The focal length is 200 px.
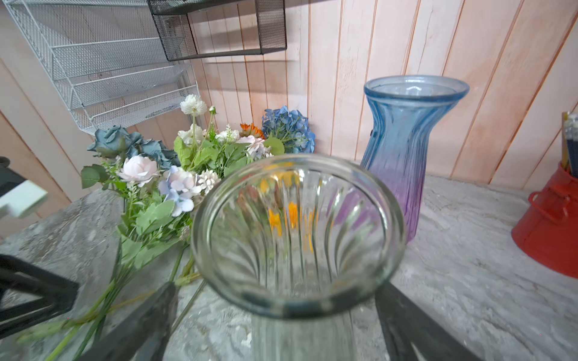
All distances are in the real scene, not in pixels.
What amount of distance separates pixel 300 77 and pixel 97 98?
538 mm

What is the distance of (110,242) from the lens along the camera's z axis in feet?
1.288

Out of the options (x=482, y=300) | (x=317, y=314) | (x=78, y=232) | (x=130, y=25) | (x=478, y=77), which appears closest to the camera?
(x=317, y=314)

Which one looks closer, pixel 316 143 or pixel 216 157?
pixel 216 157

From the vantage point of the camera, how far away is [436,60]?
394mm

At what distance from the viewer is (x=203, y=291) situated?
295 millimetres

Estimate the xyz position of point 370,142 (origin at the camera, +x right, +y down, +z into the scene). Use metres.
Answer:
(0.129, -0.043, 0.271)

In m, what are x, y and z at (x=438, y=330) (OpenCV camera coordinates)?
(0.052, 0.046, 0.064)

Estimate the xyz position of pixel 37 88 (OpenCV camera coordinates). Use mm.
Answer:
(-563, -197, 477)

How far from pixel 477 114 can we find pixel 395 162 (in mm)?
310

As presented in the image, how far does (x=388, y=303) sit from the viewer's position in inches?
3.19

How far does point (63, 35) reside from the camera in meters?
0.476

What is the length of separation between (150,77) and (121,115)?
0.477ft

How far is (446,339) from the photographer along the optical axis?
0.060m

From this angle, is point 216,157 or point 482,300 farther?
point 216,157

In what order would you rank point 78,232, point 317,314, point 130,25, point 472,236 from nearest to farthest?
1. point 317,314
2. point 472,236
3. point 78,232
4. point 130,25

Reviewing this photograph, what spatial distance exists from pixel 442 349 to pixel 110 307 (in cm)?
38.7

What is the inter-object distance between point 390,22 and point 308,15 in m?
0.180

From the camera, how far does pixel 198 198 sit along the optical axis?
0.323 metres

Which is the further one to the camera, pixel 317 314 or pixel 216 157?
pixel 216 157

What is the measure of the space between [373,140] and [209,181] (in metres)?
0.247

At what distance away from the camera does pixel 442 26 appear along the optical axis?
14.55 inches

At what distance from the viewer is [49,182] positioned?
53.1 cm
